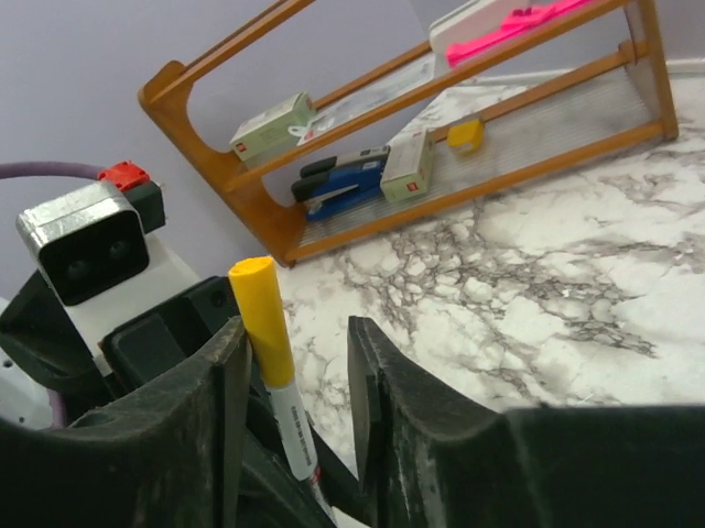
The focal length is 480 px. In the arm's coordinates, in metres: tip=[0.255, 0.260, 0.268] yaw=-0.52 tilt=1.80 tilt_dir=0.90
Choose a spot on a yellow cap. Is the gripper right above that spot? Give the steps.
Yellow cap: pixel (261, 314)
Where the gripper would land: below the picture
Gap right in the picture ≈ 0.001 m
Gap up in the picture ≈ -0.013 m (as if seen from straight overhead; perspective puts the point's pixel above the landing spot)
Picture right, in the arm's axes = (cos(yaw), sin(yaw)) = (cos(-0.52), sin(-0.52)) = (0.868, -0.497)
Picture up, in the arm's axes = (-sin(yaw), cos(yaw)) = (0.497, 0.868)
Move = gap right × picture right + gap up × picture up = 0.001 × (0.868, -0.497) + (-0.013) × (0.497, 0.868) = (-0.006, -0.012) m
Goal = tip + move = (0.255, 0.260) + (-0.006, -0.012) = (0.249, 0.248) m
Distance to move = √((-0.006)² + (-0.012)²) = 0.013 m
Lined up (within 0.02 m)? 0.013 < 0.02, so yes
